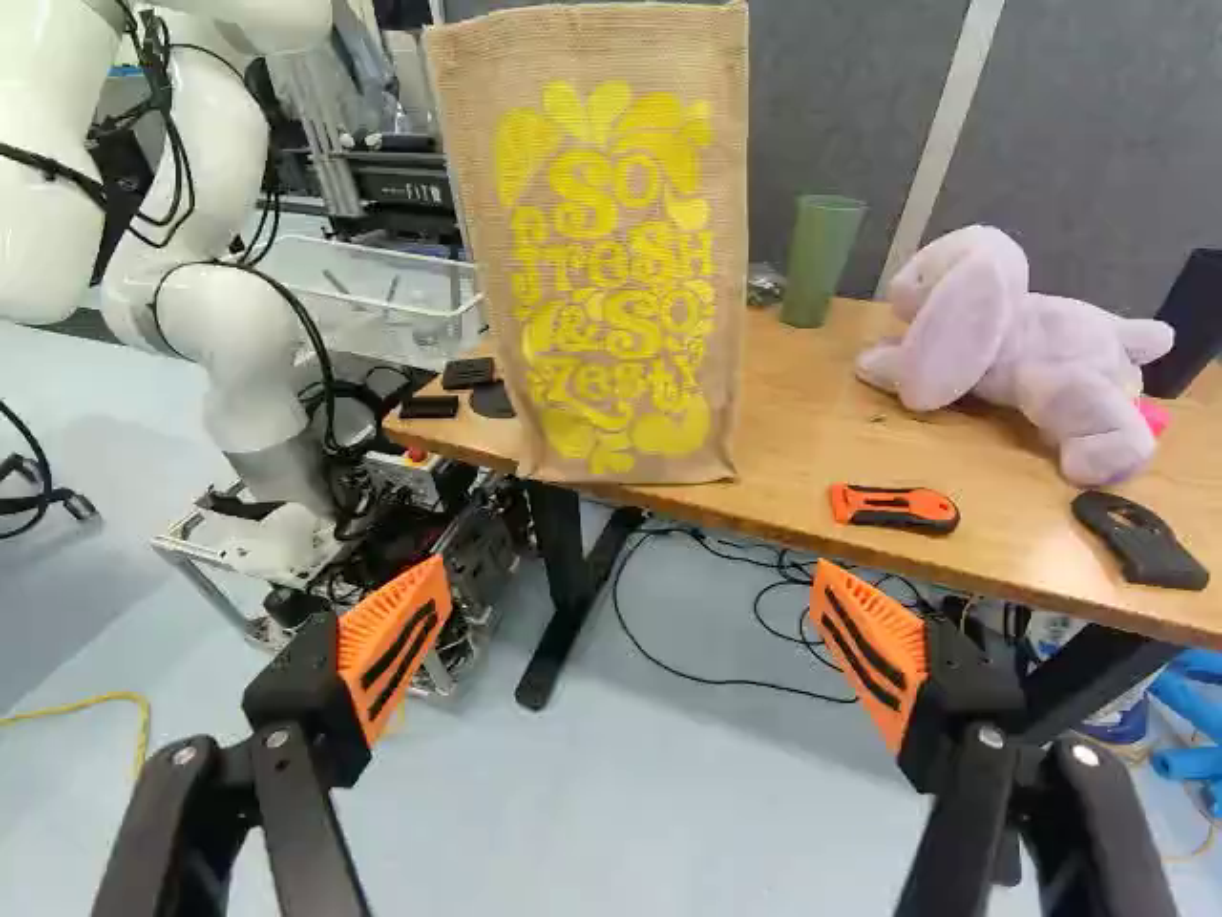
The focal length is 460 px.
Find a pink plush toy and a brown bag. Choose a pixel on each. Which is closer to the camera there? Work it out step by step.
Pink plush toy: at (1054, 358), depth ~ 45.1 cm
Brown bag: at (596, 119), depth ~ 29.8 cm
Comparison: 29.8 < 45.1
Closer: brown bag
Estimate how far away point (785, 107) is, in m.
0.759
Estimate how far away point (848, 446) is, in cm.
50.1
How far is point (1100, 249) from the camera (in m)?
0.743
